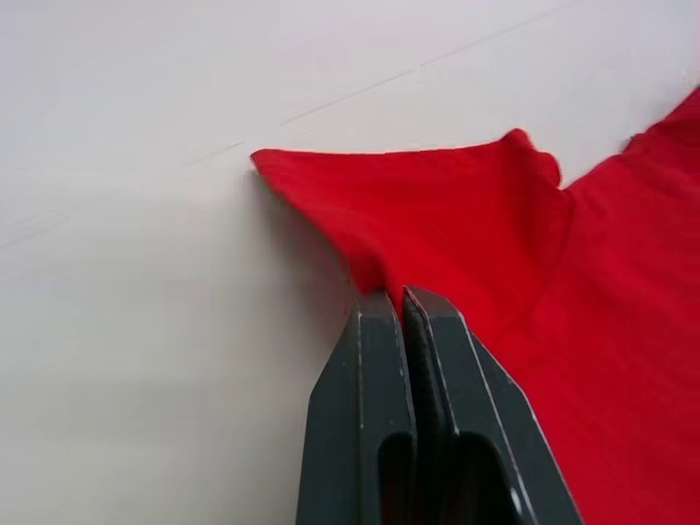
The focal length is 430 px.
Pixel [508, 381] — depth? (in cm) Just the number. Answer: 6.2
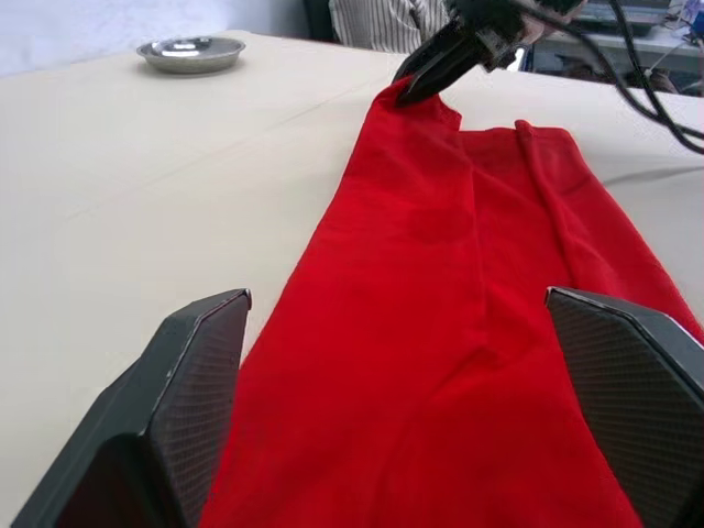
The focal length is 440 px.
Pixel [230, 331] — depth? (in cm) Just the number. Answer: 8.8
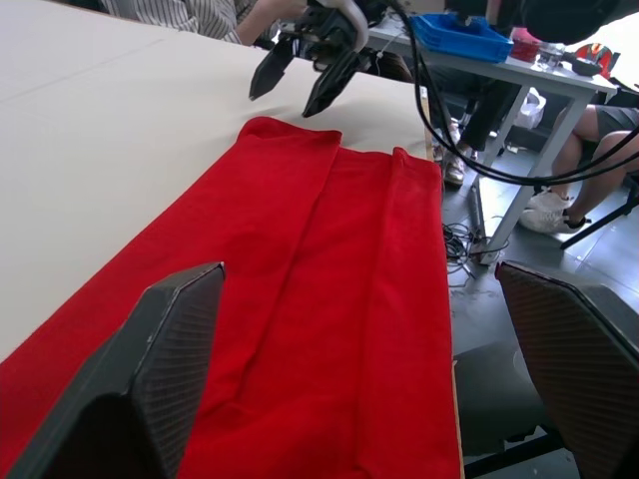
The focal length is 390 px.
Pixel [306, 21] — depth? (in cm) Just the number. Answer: 36.7
